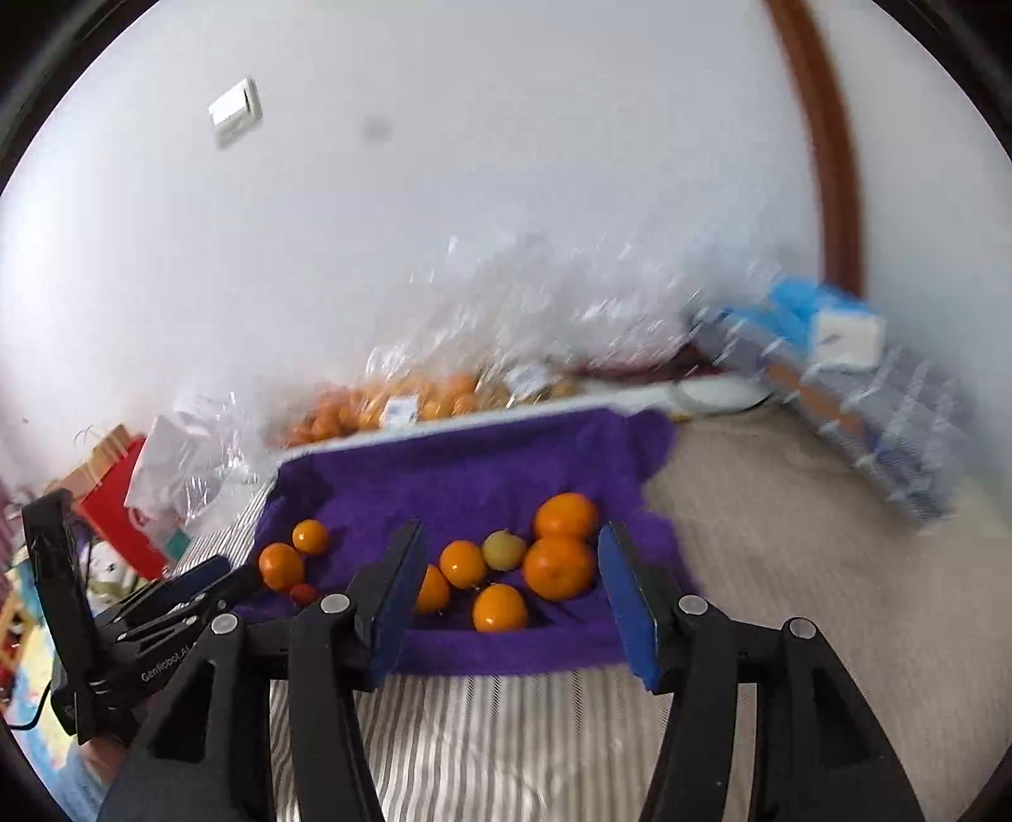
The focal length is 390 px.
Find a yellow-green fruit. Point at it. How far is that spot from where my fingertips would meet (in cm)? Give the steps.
Where the fingertips would meet: pixel (516, 537), depth ≈ 12.9 cm
Yellow-green fruit: pixel (503, 550), depth ≈ 24.6 cm
Forward = object depth - fingertip depth = 24.6 - 12.9 = 11.7 cm
Right of the fingertips ≈ -0.8 cm
Down from the fingertips ≈ 4.2 cm
Straight-line distance = √(forward² + right² + down²) = √(11.7² + (-0.8)² + 4.2²) = 12.5 cm
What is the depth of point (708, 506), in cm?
26.0
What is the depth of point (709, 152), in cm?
35.6
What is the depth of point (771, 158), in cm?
34.3
